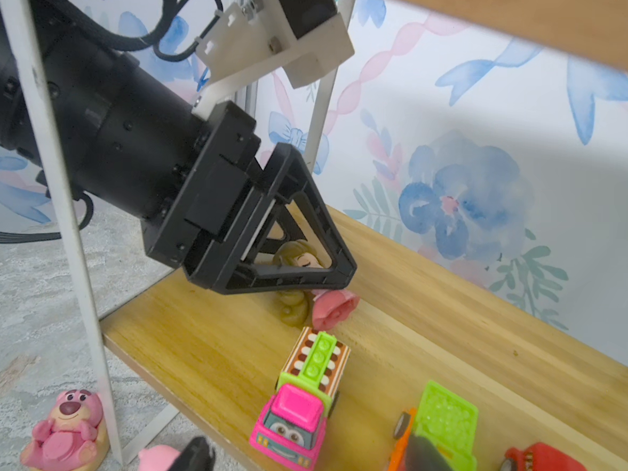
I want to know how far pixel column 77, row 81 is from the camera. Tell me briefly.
Approximately 13.5 centimetres.
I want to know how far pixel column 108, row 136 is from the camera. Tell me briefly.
Approximately 14.2 centimetres.
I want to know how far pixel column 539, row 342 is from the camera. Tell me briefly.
Approximately 24.6 centimetres.
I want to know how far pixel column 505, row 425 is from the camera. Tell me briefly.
Approximately 19.2 centimetres.
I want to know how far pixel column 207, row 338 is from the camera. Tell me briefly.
Approximately 19.4 centimetres.
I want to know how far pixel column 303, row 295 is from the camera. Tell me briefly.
Approximately 21.4 centimetres.
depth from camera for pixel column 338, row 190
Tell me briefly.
Maybe 55.3 centimetres.
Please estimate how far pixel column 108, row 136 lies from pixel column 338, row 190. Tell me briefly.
Estimated: 42.8 centimetres.
